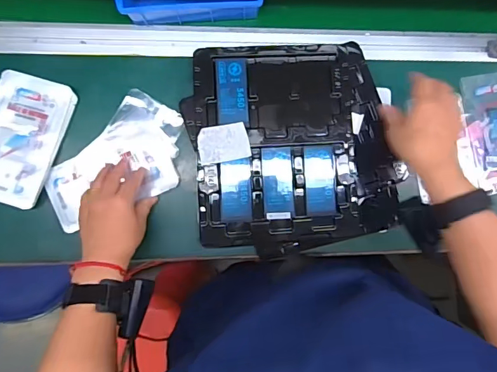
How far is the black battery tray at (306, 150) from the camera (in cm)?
61.2
